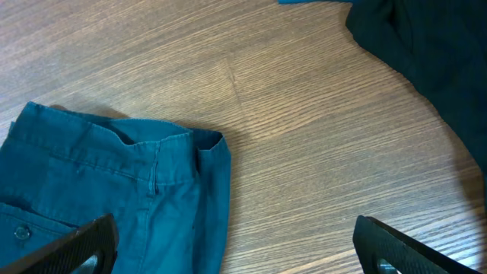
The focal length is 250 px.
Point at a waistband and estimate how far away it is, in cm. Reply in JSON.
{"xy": [151, 151], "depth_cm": 25.7}
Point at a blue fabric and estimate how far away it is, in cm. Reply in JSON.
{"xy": [90, 166], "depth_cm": 26.7}
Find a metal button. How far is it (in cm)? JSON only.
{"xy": [23, 232], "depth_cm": 26.8}
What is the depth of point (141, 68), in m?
0.283
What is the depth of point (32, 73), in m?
0.308
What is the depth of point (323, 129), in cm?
23.9
